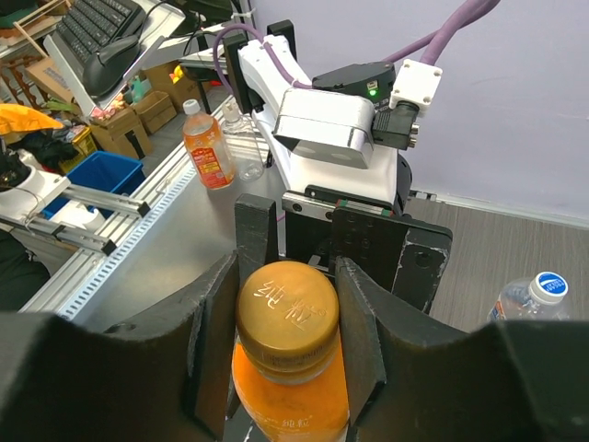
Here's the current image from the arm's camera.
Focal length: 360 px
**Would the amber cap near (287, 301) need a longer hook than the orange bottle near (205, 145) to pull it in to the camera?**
no

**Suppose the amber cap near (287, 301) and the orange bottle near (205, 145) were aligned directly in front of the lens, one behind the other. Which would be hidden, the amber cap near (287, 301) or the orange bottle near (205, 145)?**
the orange bottle

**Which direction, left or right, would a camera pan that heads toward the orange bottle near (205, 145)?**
left

